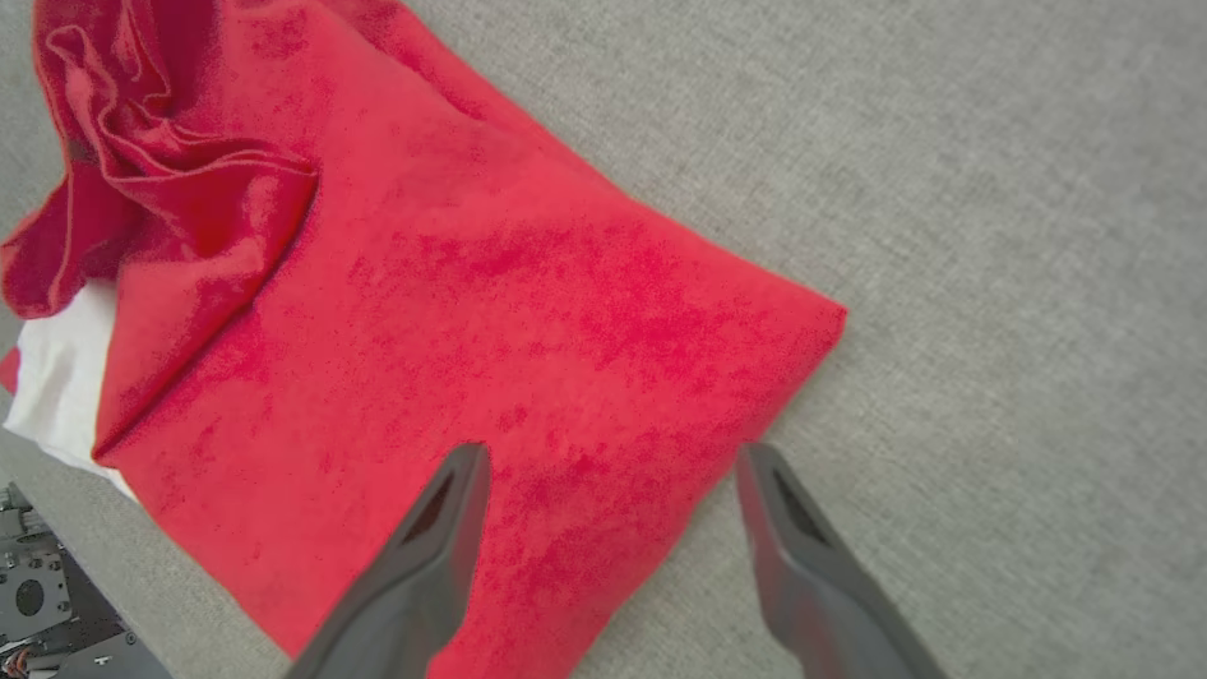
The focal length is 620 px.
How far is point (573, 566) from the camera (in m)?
0.156
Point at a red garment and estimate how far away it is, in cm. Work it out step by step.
Position in the image: (457, 318)
Endpoints: (44, 95), (650, 571)
Span in pixels = sqrt((650 - 44)^2 + (571 - 95)^2) = 771 px
Real span: about 19.7 cm
Distance from the camera = focal length * real span / span in pixels = 620 * 19.7 / 771 = 15.8 cm
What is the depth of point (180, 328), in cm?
16.4
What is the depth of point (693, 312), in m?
0.151
